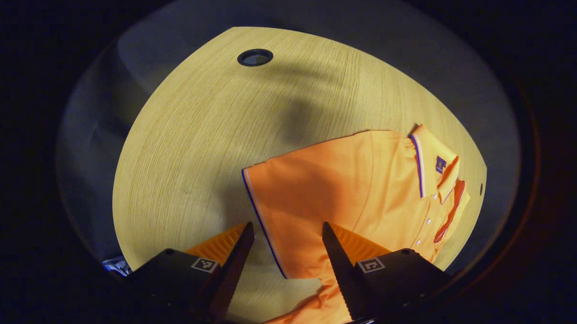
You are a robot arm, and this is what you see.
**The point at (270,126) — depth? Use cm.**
16.2

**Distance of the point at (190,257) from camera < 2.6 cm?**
no

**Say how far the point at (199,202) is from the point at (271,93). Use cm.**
16.5

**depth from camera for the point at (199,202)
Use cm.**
14.5

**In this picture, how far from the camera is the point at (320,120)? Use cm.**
16.7

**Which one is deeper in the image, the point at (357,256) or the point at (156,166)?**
point at (156,166)

